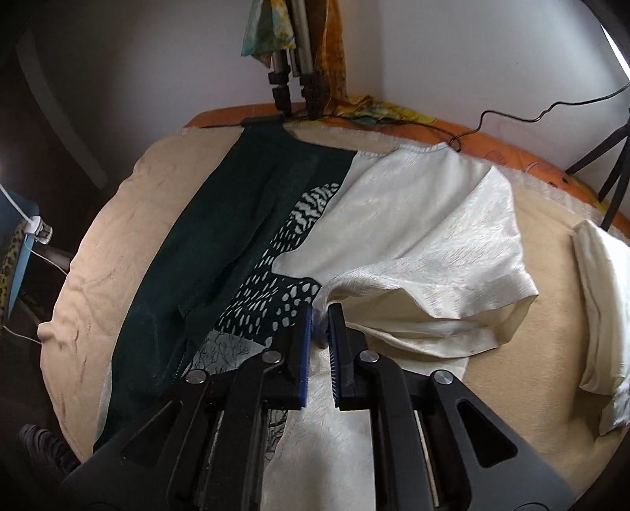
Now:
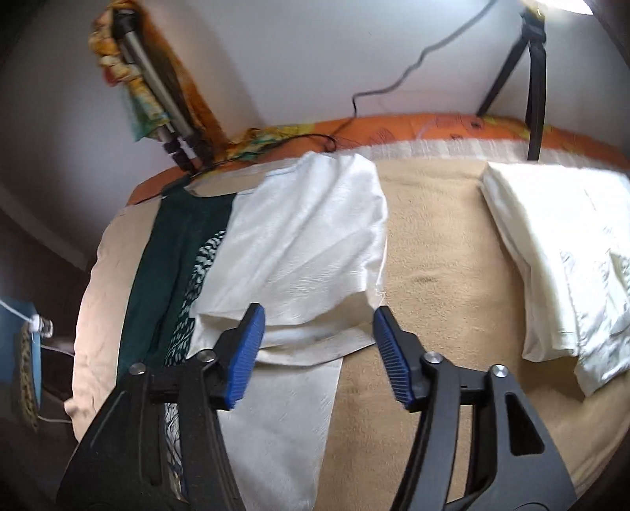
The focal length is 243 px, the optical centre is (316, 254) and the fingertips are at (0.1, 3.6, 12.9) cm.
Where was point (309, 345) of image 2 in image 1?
[444, 337]
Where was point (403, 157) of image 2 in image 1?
[517, 184]
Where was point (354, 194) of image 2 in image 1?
[494, 203]
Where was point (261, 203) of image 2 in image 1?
[391, 172]
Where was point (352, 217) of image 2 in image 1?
[493, 226]
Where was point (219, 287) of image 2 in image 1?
[327, 246]
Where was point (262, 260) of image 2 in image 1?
[396, 233]
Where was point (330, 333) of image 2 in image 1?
[468, 329]
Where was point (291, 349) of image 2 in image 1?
[422, 338]
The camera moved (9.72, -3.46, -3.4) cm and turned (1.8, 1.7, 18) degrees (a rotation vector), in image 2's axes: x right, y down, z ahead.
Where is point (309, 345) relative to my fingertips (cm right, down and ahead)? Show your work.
Same point in image 1: (444, 337)
Lens distortion: too large to triangulate
Estimated depth ≈ 16.4 cm
Right of the camera ≈ -0.5 cm
Down from the camera ≈ 6.5 cm
From the fingertips = (right, down, depth) − fingertips = (-0.5, 6.5, 16.4) − (0.1, 3.6, 12.9) = (-0.6, 2.9, 3.5) cm
If I closed now, would that point be between the fingertips? no
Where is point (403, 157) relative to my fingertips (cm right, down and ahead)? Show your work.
Same point in image 1: (517, 184)
Lens distortion: too large to triangulate
Estimated depth ≈ 25.9 cm
Right of the camera ≈ 10.3 cm
Down from the camera ≈ -11.5 cm
From the fingertips = (right, down, depth) − fingertips = (10.3, -11.5, 25.9) − (0.1, 3.6, 12.9) = (10.2, -15.1, 13.0) cm
If I closed now, would that point be between the fingertips? no
